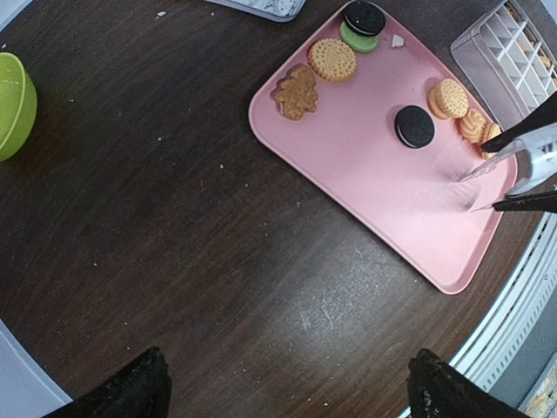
Q1. Which way do you shift the gripper sideways to widen the gap between it and the black sandwich cookie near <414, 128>? Answer in JSON.
A1. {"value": "left"}

Q2. Which way does the tray near <403, 191> have to go in the picture to reach the black sandwich cookie? Up or down? Answer in JSON.
A2. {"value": "up"}

Q3. Are the robot's fingers to the left of the tray near <403, 191>? Answer in JSON.
A3. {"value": true}

